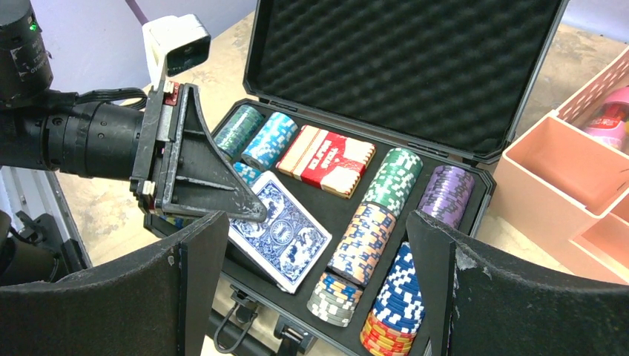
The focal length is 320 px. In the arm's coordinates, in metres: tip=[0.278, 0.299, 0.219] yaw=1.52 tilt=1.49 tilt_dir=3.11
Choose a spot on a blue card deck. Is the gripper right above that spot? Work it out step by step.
Blue card deck: pixel (282, 242)
Where the gripper would land: (358, 297)
Offset right in the picture ≈ -0.066 m
Offset up in the picture ≈ 0.051 m
Picture right, in the arm's axes = (cos(yaw), sin(yaw)) = (cos(1.52), sin(1.52)) = (0.051, 0.999)
Picture up, in the arm's axes = (-sin(yaw), cos(yaw)) = (-0.999, 0.051)
Move = offset right × picture right + offset up × picture up = -0.066 × (0.051, 0.999) + 0.051 × (-0.999, 0.051) = (-0.054, -0.063) m
Goal = tip + move = (0.278, 0.299) + (-0.054, -0.063) = (0.224, 0.236) m
Length of the move = √((-0.054)² + (-0.063)²) = 0.083 m
Lined up (within 0.02 m)? 0.083 ≥ 0.02, so no
